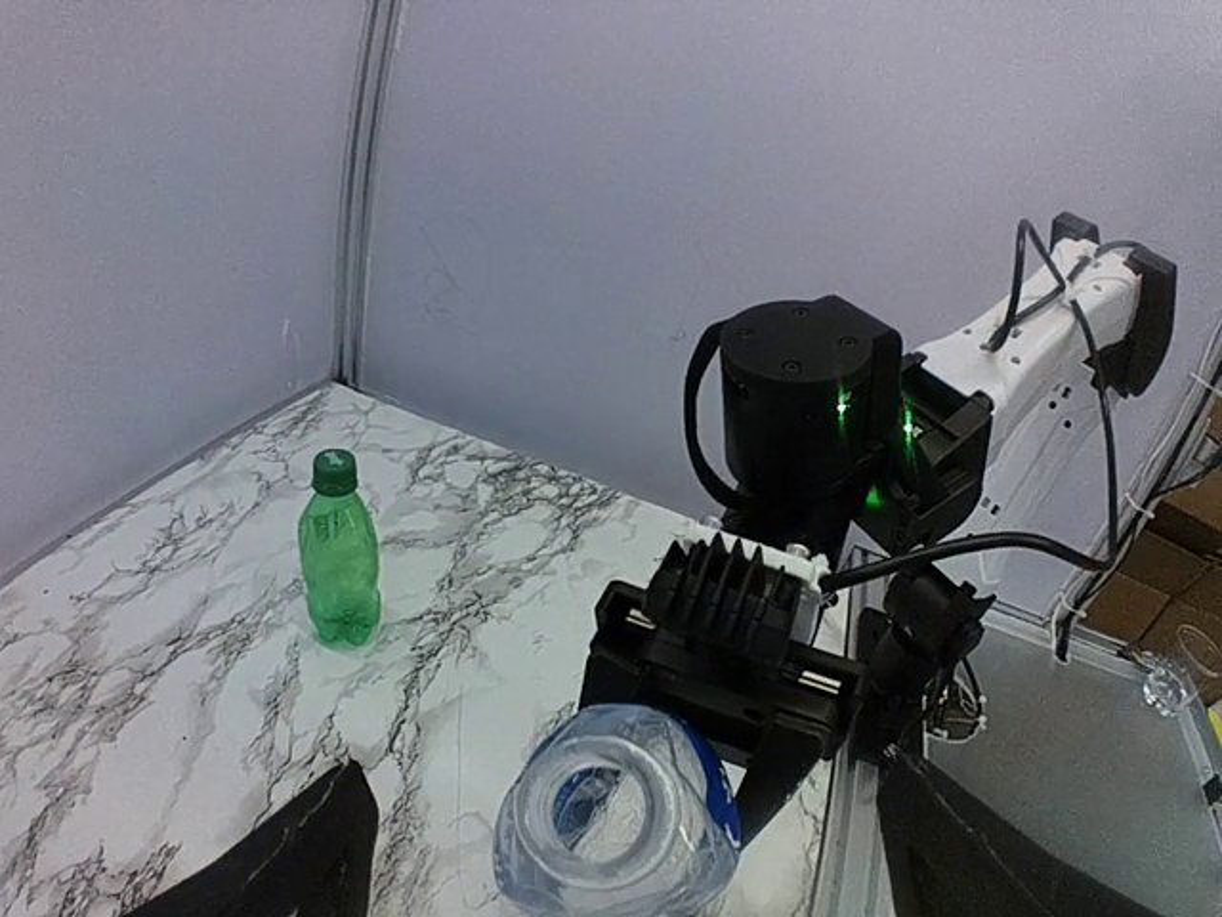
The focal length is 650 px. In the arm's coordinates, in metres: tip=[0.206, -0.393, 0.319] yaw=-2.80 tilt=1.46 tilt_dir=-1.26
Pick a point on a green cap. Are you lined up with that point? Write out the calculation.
Green cap: at (333, 463)
Spot straight below the gripper: (580, 903)
Error right in the picture: about -0.164 m
Error up in the picture: about 0.289 m
Picture right, in the arm's axes = (cos(yaw), sin(yaw)) = (cos(-2.80), sin(-2.80)) = (-0.942, -0.335)
Picture up, in the arm's axes = (-sin(yaw), cos(yaw)) = (0.335, -0.942)
Move = error right * picture right + error up * picture up = -0.164 * (-0.942, -0.335) + 0.289 * (0.335, -0.942) = (0.251, -0.217) m
New position = tip + move = (0.206, -0.393) + (0.251, -0.217) = (0.457, -0.610) m
Length of the move = sqrt(0.251^2 + (-0.217)^2) = 0.332 m
Lined up (within 0.02 m)? 0.332 >= 0.02, so no
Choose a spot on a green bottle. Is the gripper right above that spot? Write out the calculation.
Green bottle: at (337, 539)
Spot straight below the gripper: (580, 903)
Error right in the picture: about -0.157 m
Error up in the picture: about 0.274 m
Picture right, in the arm's axes = (cos(yaw), sin(yaw)) = (cos(-2.80), sin(-2.80)) = (-0.942, -0.335)
Picture up, in the arm's axes = (-sin(yaw), cos(yaw)) = (0.335, -0.942)
Move = error right * picture right + error up * picture up = -0.157 * (-0.942, -0.335) + 0.274 * (0.335, -0.942) = (0.240, -0.206) m
New position = tip + move = (0.206, -0.393) + (0.240, -0.206) = (0.446, -0.599) m
Length of the move = sqrt(0.240^2 + (-0.206)^2) = 0.316 m
Lined up (within 0.02 m)? 0.316 >= 0.02, so no
